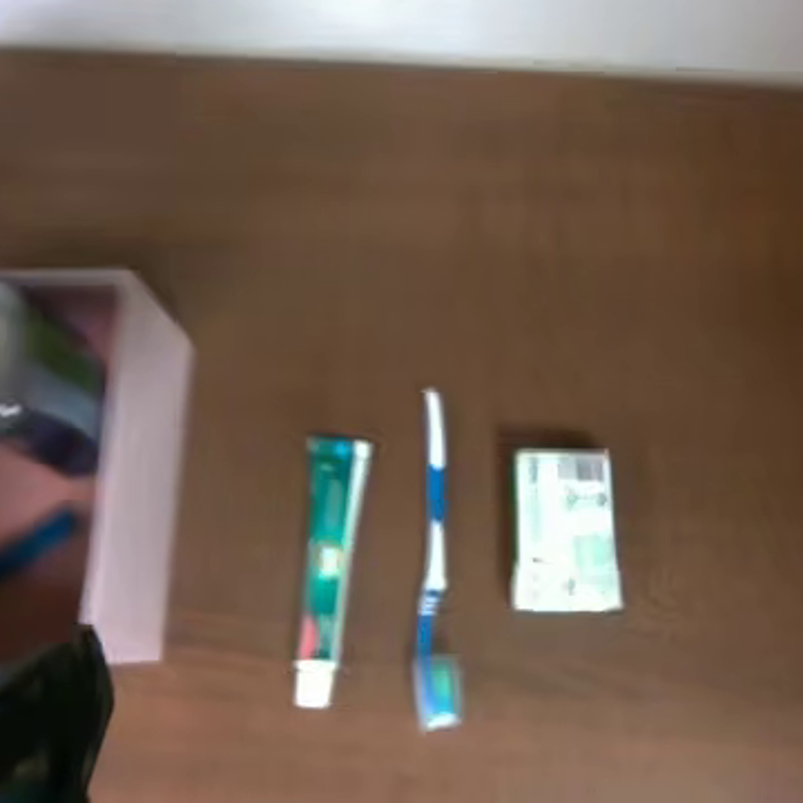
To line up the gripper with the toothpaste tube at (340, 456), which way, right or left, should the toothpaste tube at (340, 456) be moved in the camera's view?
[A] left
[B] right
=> [B]
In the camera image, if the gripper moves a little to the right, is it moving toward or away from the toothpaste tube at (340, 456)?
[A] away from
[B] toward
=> [A]
